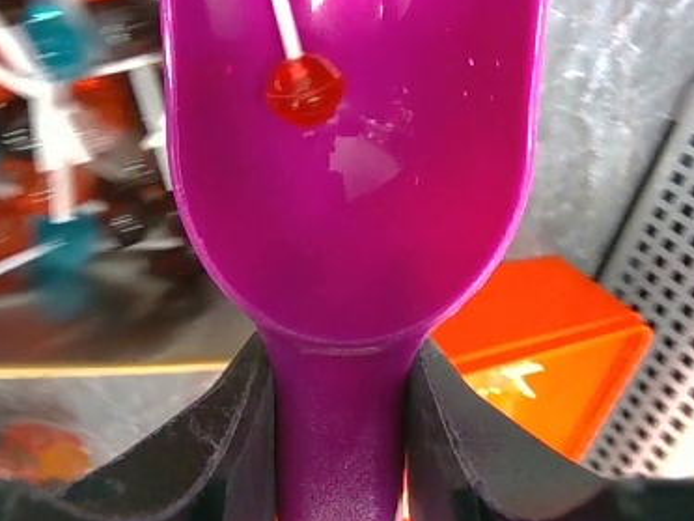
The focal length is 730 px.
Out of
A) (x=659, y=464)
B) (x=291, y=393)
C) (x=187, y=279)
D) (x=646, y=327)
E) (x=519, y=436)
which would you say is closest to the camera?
(x=519, y=436)

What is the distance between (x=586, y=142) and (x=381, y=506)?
10.29 inches

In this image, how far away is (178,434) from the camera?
0.308 feet

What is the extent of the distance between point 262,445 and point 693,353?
1.043ft

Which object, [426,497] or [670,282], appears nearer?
[426,497]

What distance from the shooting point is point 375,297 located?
0.109m

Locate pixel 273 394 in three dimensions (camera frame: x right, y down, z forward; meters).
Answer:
(-0.012, 0.021, 0.116)

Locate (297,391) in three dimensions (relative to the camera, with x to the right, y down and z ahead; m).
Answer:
(-0.008, 0.020, 0.114)

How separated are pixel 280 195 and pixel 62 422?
17.1 centimetres

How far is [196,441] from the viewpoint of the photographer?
3.57 inches

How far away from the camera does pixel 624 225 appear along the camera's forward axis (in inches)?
16.24

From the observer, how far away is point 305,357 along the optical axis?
111 mm

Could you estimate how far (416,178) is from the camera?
10.8 cm

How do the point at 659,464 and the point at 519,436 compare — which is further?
the point at 659,464

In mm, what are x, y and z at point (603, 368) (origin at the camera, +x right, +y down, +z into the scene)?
(136, 57, 387)

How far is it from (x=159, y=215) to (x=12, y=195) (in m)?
0.041

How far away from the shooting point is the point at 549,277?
357mm

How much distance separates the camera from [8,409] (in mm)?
226

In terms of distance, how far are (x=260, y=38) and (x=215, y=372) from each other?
191 millimetres

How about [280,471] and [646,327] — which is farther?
[646,327]

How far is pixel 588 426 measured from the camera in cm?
39.4

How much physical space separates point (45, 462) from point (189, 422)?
0.465 ft

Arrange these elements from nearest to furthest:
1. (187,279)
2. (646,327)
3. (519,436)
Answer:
1. (519,436)
2. (187,279)
3. (646,327)
